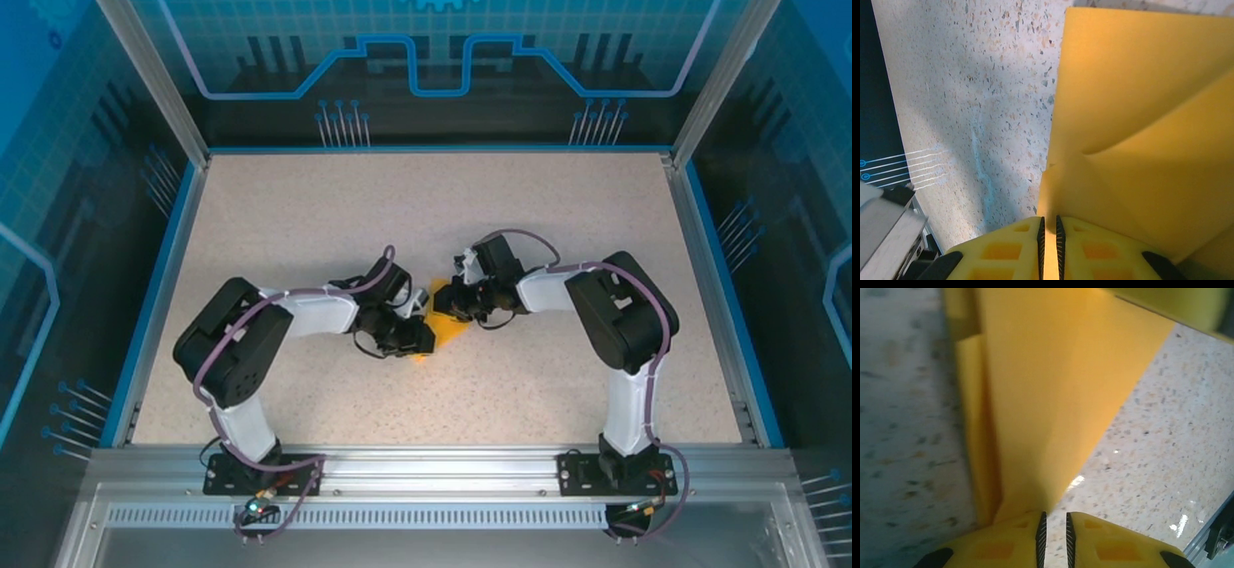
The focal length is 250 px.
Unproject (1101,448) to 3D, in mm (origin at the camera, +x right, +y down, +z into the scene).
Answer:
(23, 9, 105)

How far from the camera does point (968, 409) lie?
0.062 metres

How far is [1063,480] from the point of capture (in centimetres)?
9.5

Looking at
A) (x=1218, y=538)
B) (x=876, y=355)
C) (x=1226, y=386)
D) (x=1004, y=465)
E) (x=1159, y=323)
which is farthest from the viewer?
(x=1218, y=538)

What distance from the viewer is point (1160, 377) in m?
0.115

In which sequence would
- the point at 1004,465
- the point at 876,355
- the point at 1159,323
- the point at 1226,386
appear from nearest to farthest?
the point at 876,355, the point at 1004,465, the point at 1159,323, the point at 1226,386

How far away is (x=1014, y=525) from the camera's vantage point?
77 millimetres

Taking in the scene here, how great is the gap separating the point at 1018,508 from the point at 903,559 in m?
0.035

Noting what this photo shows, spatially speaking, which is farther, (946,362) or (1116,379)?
(1116,379)

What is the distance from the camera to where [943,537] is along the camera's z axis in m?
0.072

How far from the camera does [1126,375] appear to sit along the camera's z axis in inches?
3.83

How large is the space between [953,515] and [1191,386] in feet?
0.449

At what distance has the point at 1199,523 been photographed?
0.255 meters

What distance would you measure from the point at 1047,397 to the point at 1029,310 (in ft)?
0.081

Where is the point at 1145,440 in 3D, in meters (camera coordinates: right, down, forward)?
(0.051, 0.006, 0.126)

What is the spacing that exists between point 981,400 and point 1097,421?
0.049 metres

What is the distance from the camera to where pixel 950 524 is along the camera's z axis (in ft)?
0.236

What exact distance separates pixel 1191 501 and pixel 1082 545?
190 mm

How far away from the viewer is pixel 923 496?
6.4 cm

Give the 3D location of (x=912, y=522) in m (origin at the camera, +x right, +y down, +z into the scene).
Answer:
(-0.035, 0.025, 0.065)

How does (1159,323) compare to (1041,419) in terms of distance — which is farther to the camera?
(1159,323)

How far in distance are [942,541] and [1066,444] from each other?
0.162 ft

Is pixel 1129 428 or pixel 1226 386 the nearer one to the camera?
pixel 1129 428
